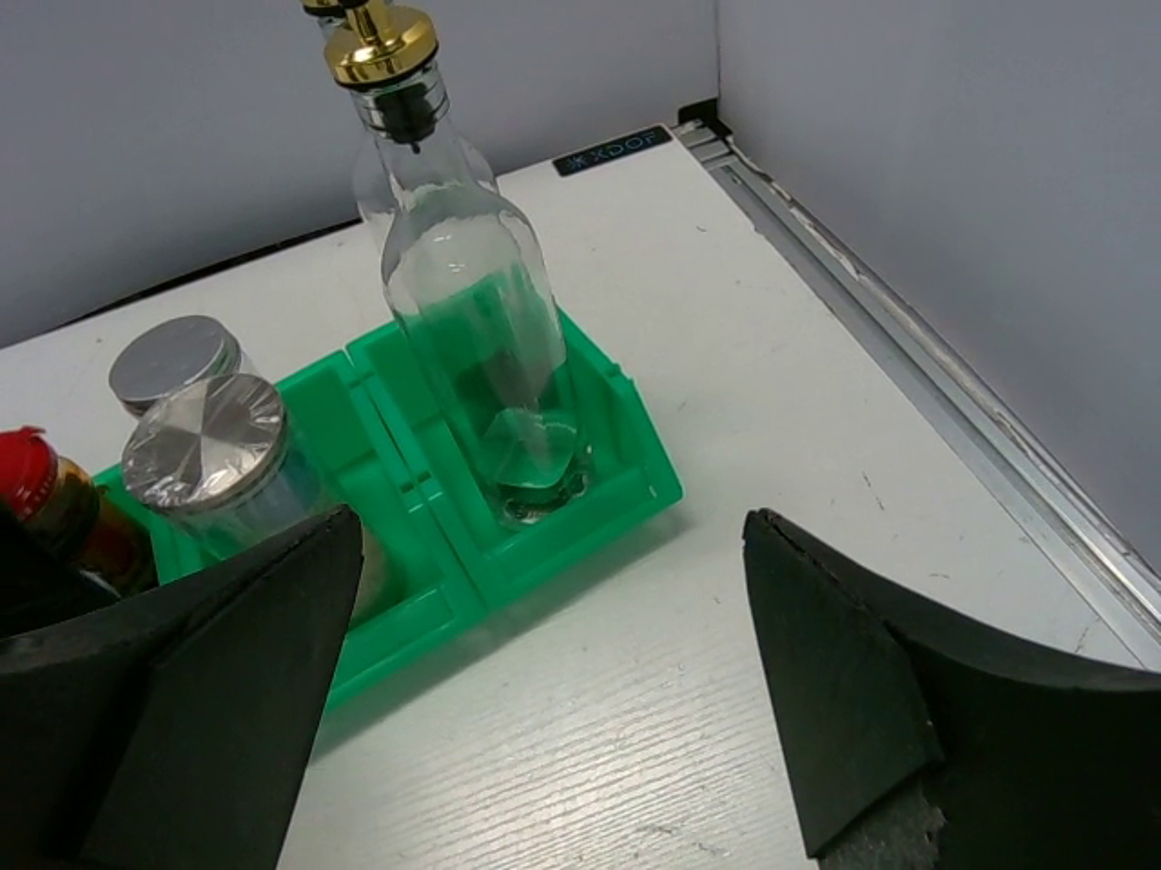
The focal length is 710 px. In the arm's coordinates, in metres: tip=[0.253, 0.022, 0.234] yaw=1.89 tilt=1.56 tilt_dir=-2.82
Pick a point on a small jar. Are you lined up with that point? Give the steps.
Small jar: at (66, 512)
Spot straight below the gripper: (661, 785)
Error right in the picture: about -0.263 m
Error up in the picture: about 0.102 m
Picture right, in the arm's axes = (cos(yaw), sin(yaw)) = (cos(1.89), sin(1.89)) = (-0.314, 0.949)
Picture up, in the arm's axes = (-sin(yaw), cos(yaw)) = (-0.949, -0.314)
Move = error right * picture right + error up * picture up = -0.263 * (-0.314, 0.949) + 0.102 * (-0.949, -0.314) = (-0.014, -0.282) m
New position = tip + move = (0.253, 0.022) + (-0.014, -0.282) = (0.239, -0.260) m
Distance to move = sqrt((-0.014)^2 + (-0.282)^2) = 0.282 m
Lined up (within 0.02 m)? 0.282 >= 0.02, so no
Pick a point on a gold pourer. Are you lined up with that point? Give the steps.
Gold pourer: at (385, 44)
Spot straight below the gripper: (661, 785)
Error right in the picture: about -0.044 m
Error up in the picture: about 0.142 m
Picture right, in the arm's axes = (cos(yaw), sin(yaw)) = (cos(1.89), sin(1.89)) = (-0.314, 0.949)
Picture up, in the arm's axes = (-sin(yaw), cos(yaw)) = (-0.949, -0.314)
Move = error right * picture right + error up * picture up = -0.044 * (-0.314, 0.949) + 0.142 * (-0.949, -0.314) = (-0.121, -0.086) m
New position = tip + move = (0.253, 0.022) + (-0.121, -0.086) = (0.132, -0.064) m
Distance to move = sqrt((-0.121)^2 + (-0.086)^2) = 0.148 m
Lined up (within 0.02 m)? 0.148 >= 0.02, so no
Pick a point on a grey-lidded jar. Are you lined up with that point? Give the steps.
Grey-lidded jar: at (184, 352)
Spot straight below the gripper: (661, 785)
Error right in the picture: about -0.197 m
Error up in the picture: about 0.160 m
Picture right, in the arm's axes = (cos(yaw), sin(yaw)) = (cos(1.89), sin(1.89)) = (-0.314, 0.949)
Picture up, in the arm's axes = (-sin(yaw), cos(yaw)) = (-0.949, -0.314)
Move = error right * picture right + error up * picture up = -0.197 * (-0.314, 0.949) + 0.160 * (-0.949, -0.314) = (-0.090, -0.237) m
New position = tip + move = (0.253, 0.022) + (-0.090, -0.237) = (0.163, -0.215) m
Distance to move = sqrt((-0.090)^2 + (-0.237)^2) = 0.254 m
Lined up (within 0.02 m)? 0.254 >= 0.02, so no
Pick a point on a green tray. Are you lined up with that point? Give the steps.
Green tray: at (635, 484)
Spot straight below the gripper: (661, 785)
Error right in the picture: about -0.001 m
Error up in the picture: about 0.138 m
Picture right, in the arm's axes = (cos(yaw), sin(yaw)) = (cos(1.89), sin(1.89)) = (-0.314, 0.949)
Picture up, in the arm's axes = (-sin(yaw), cos(yaw)) = (-0.949, -0.314)
Move = error right * picture right + error up * picture up = -0.001 * (-0.314, 0.949) + 0.138 * (-0.949, -0.314) = (-0.131, -0.044) m
New position = tip + move = (0.253, 0.022) + (-0.131, -0.044) = (0.122, -0.022) m
Distance to move = sqrt((-0.131)^2 + (-0.044)^2) = 0.138 m
Lined up (within 0.02 m)? 0.138 >= 0.02, so no
